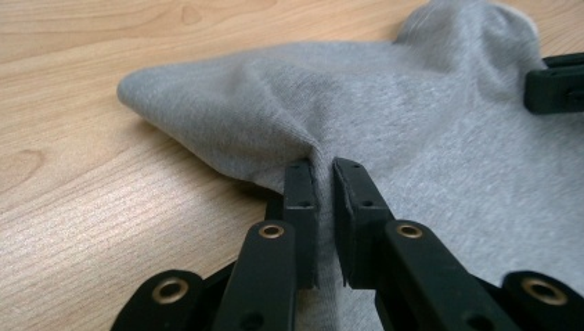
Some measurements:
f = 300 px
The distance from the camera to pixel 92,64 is 14.4 cm.
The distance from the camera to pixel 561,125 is 19.0 cm.
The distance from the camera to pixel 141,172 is 12.9 cm.
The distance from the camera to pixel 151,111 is 11.0 cm.
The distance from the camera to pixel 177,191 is 13.0 cm.
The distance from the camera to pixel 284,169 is 11.0 cm.
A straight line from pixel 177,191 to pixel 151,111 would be 3.7 cm long.
